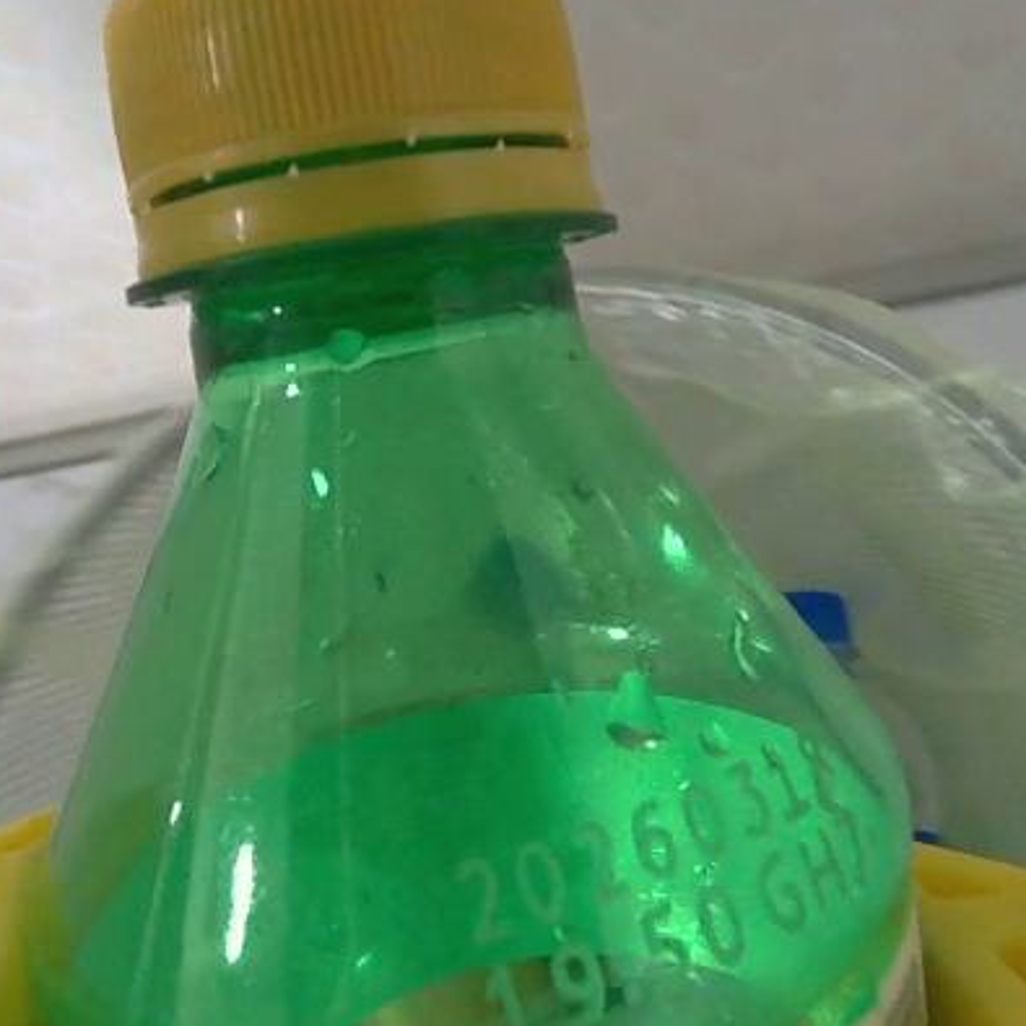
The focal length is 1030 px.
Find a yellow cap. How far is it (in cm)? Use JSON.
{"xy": [325, 79], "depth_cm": 7.0}
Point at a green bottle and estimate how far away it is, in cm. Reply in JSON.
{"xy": [474, 790], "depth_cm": 6.6}
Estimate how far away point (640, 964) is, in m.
0.063
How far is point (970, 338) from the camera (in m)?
0.502
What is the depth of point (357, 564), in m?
0.072
